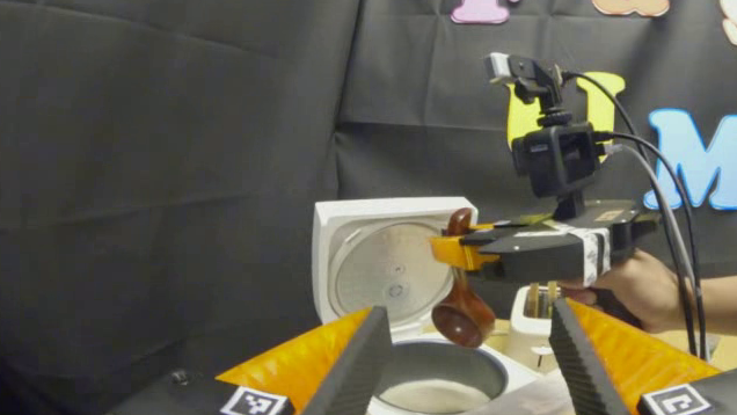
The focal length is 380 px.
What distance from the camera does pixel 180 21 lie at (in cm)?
66.5

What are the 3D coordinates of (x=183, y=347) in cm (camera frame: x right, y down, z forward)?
(-49.6, 41.8, 81.0)

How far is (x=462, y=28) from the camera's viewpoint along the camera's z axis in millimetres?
1022

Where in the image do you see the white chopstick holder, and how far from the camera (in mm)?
[532,319], 658 mm

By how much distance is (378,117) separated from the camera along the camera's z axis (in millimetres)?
1145

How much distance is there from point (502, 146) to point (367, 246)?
689mm

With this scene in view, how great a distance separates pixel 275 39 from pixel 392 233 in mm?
741

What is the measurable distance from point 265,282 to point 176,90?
61.5 cm

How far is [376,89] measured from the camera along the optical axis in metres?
1.14

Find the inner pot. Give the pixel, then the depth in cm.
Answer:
(433, 395), 59.7 cm

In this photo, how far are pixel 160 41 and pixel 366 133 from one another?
711 millimetres

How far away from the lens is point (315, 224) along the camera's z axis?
0.47 meters

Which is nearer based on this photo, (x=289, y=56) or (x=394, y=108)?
(x=289, y=56)

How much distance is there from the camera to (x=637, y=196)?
86.6 cm

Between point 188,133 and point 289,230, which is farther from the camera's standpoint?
point 289,230

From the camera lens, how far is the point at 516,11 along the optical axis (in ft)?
3.10

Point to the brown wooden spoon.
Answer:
[464, 314]

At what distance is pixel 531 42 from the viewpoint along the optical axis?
0.94 metres

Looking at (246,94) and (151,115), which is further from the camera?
(246,94)

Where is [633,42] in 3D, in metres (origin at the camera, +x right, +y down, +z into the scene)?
(0.775, -0.548, 0.788)
